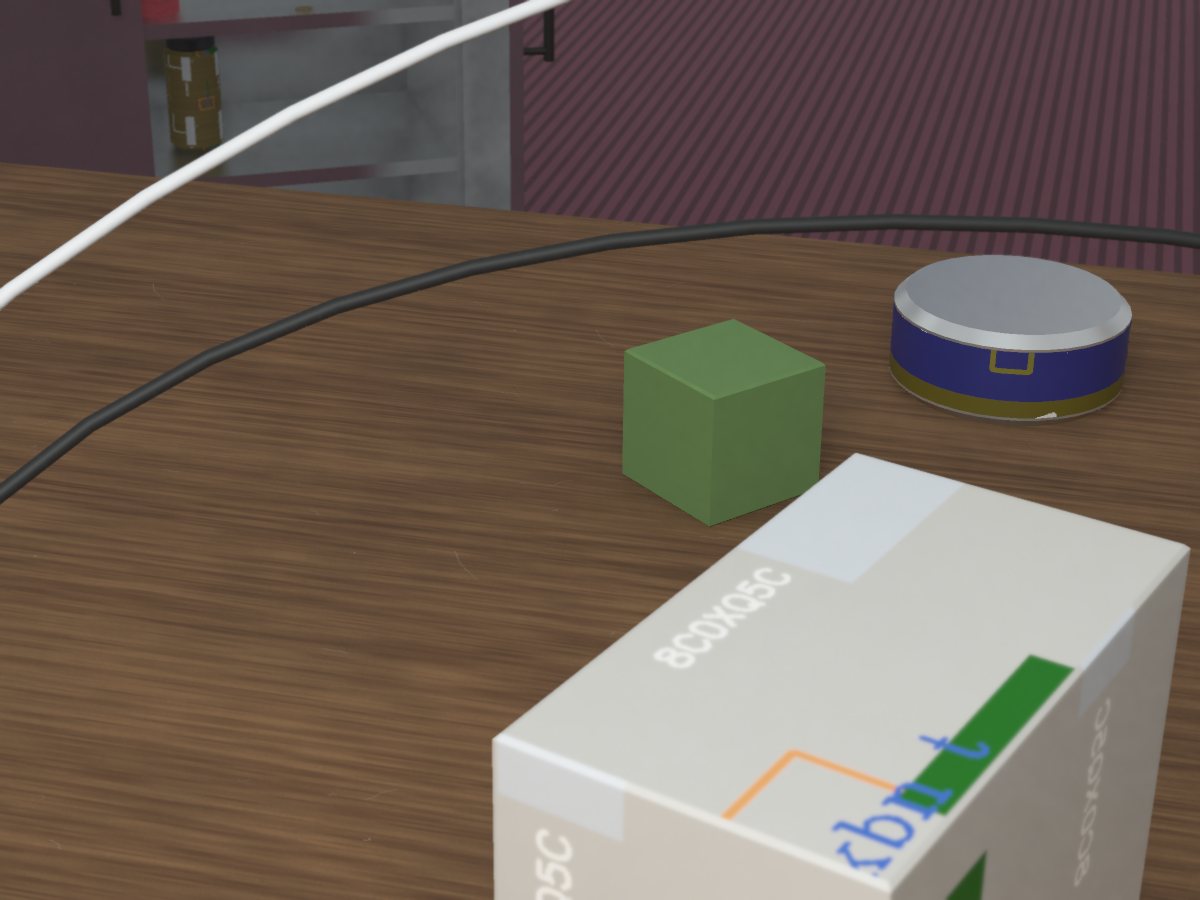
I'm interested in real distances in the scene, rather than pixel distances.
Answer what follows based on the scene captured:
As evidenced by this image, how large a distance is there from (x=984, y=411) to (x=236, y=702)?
0.298 meters

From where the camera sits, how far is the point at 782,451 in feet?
2.323

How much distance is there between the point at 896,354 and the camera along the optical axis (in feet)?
2.603

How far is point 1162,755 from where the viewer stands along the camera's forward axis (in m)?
0.588

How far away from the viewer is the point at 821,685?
0.980ft

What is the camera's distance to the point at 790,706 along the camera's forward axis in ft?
0.964

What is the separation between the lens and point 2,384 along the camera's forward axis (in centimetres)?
79.5

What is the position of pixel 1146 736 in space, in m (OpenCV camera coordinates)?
(0.086, 0.045, 0.343)

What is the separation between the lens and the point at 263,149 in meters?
2.545

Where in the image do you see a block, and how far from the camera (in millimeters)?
(722,420), 686 millimeters

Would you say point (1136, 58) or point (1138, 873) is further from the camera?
point (1136, 58)

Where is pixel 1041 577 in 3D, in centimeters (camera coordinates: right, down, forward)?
(6.6, 1.9, 32.6)

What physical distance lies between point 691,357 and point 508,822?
0.426m

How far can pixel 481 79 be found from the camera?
7.657ft

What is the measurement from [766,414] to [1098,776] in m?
0.378

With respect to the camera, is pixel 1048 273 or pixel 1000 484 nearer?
pixel 1000 484

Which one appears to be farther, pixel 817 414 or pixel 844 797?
pixel 817 414

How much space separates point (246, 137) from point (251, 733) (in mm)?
202
